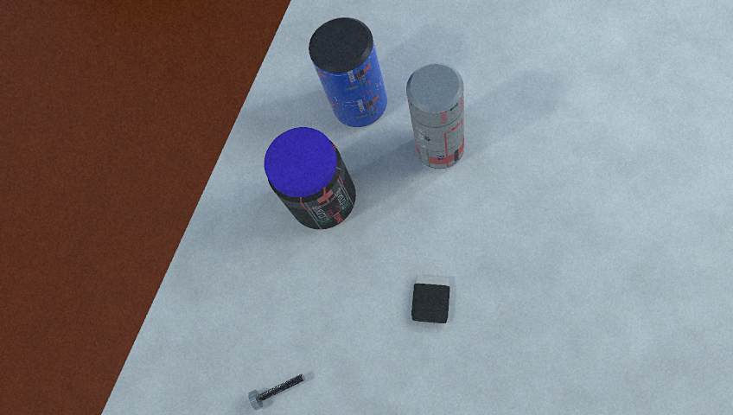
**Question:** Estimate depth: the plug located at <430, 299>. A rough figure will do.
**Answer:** I'd estimate 60 centimeters.

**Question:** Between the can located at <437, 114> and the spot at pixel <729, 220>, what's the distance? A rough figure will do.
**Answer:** Best guess: 32 centimeters.

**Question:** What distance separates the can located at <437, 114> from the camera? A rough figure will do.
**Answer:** Approximately 54 centimeters.

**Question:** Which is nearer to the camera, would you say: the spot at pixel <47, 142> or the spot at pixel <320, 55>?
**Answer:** That would be the spot at pixel <320, 55>.

